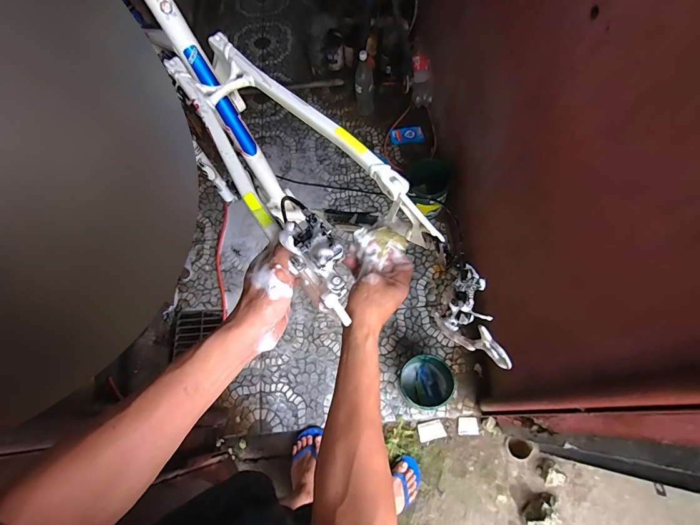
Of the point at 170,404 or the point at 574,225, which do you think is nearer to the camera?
the point at 170,404

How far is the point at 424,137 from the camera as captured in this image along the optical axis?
5.397ft

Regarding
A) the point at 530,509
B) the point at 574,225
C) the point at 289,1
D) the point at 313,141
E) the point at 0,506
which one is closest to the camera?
the point at 0,506

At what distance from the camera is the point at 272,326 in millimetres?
369

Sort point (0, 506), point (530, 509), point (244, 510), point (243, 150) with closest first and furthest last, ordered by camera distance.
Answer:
point (0, 506)
point (244, 510)
point (243, 150)
point (530, 509)

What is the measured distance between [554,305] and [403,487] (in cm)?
76.0

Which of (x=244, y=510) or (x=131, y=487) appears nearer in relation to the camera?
(x=131, y=487)

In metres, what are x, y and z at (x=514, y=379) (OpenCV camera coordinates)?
(0.464, 0.332, 1.024)

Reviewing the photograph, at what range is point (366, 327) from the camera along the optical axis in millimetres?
458

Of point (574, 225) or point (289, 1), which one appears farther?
point (289, 1)

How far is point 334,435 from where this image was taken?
413 millimetres

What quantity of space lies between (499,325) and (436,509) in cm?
63.8

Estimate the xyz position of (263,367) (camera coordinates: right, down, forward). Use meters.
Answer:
(-0.323, 0.391, 1.351)

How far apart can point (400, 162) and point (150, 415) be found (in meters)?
1.480

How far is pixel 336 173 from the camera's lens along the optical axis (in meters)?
1.640

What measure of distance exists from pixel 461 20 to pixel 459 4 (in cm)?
4.8

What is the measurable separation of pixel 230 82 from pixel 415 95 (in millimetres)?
1188

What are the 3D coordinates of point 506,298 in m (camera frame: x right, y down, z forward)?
(0.460, 0.106, 1.064)

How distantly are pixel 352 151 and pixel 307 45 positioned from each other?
1486 millimetres

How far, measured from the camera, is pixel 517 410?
949mm

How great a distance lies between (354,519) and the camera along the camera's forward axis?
0.359m

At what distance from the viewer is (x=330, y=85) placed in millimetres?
1772

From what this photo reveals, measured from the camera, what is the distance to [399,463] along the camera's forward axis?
119.7 cm
